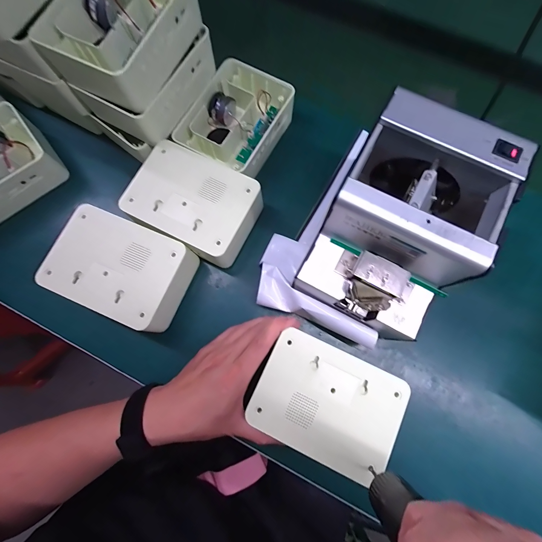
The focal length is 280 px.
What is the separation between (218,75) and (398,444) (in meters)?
0.50

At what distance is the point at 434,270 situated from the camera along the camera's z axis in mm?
264

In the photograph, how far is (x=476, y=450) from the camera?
0.31 metres

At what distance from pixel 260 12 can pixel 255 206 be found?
52.1 cm

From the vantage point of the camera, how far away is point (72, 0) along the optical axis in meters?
0.27

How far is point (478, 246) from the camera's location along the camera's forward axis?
0.675 feet

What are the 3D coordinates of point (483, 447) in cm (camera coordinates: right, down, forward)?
(23.6, 19.5, 30.8)

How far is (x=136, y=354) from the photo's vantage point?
0.32 metres

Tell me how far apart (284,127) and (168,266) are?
247 millimetres

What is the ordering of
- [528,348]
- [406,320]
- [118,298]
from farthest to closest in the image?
1. [528,348]
2. [118,298]
3. [406,320]

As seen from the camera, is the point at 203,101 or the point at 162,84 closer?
the point at 162,84

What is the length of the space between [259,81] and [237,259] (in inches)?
9.69

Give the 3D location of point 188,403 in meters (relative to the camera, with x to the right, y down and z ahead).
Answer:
(-0.079, 0.126, 0.266)

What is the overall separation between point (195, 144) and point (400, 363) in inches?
14.67

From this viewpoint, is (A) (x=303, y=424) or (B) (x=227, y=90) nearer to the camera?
(A) (x=303, y=424)

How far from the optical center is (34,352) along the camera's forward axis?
2.871ft

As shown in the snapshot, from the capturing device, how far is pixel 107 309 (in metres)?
0.29

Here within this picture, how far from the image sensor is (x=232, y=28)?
505mm

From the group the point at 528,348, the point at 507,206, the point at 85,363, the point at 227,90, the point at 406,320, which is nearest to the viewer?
the point at 507,206

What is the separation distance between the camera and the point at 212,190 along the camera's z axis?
1.053 ft

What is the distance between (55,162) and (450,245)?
45.1 cm

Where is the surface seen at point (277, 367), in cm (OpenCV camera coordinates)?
(0.7, 9.8, 28.0)

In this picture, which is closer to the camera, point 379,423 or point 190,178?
point 379,423
